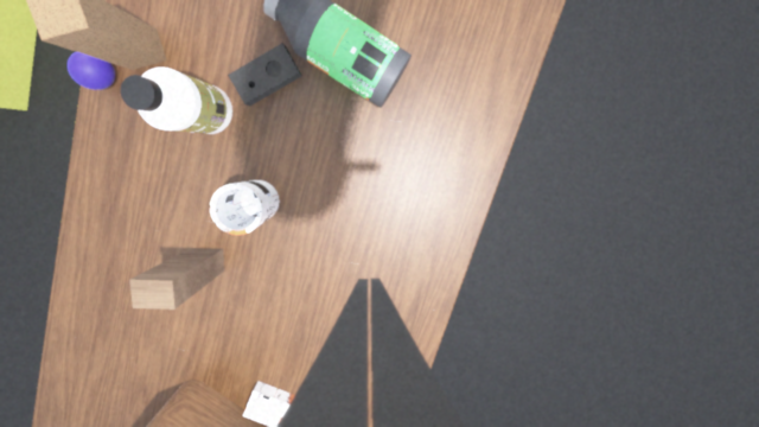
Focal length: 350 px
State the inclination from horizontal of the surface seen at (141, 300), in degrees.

0 degrees.

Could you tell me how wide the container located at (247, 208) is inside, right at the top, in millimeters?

47mm.

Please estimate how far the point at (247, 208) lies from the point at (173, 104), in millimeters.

157mm.

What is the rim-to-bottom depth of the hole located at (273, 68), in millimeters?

4mm.

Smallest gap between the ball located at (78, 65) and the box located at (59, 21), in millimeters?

12mm.

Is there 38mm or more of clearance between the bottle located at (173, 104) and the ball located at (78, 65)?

Yes.

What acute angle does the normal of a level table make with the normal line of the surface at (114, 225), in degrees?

0 degrees.

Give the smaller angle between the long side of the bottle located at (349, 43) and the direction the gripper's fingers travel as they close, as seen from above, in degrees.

32 degrees.

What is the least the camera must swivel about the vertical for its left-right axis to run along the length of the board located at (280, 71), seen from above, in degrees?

28 degrees.

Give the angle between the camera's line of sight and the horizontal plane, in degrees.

80 degrees.

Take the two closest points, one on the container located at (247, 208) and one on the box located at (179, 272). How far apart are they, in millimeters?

55mm.

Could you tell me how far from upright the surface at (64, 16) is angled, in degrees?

90 degrees.

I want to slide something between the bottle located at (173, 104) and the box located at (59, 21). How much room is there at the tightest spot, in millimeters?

43mm.

